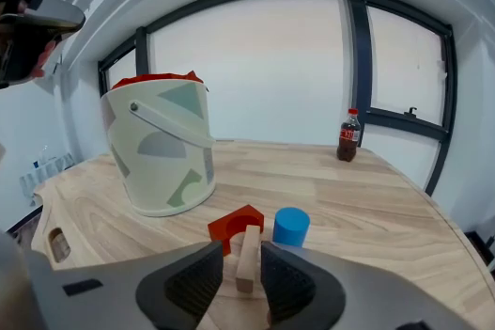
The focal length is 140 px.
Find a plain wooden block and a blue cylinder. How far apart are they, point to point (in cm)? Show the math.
Plain wooden block: at (245, 258), depth: about 11.5 cm
Blue cylinder: at (290, 226), depth: about 10.6 cm
Difference across the image: about 4.8 cm
Depth difference = 11.5 - 10.6 = 0.9 cm
Distance = sqrt(difference across the image^2 + depth difference^2) = sqrt(4.8^2 + 0.9^2) = 4.9 cm
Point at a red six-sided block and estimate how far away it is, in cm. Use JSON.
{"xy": [236, 222], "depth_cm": 16.6}
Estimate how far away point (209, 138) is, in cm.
23.2
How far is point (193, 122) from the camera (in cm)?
19.1
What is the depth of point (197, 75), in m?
0.953
